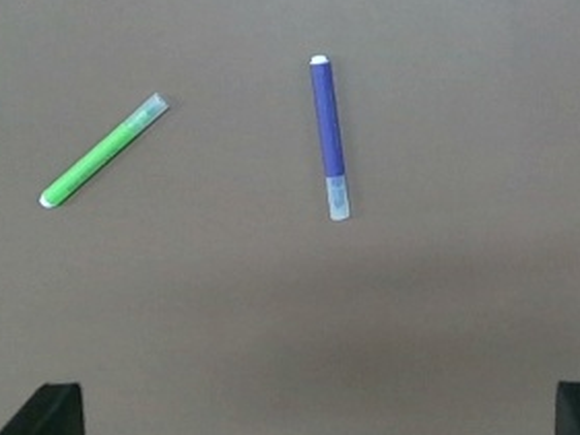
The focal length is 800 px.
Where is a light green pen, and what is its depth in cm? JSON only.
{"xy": [155, 106], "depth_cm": 65.2}
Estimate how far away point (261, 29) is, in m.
0.645
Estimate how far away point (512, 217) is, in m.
0.644
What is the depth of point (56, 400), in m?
0.141
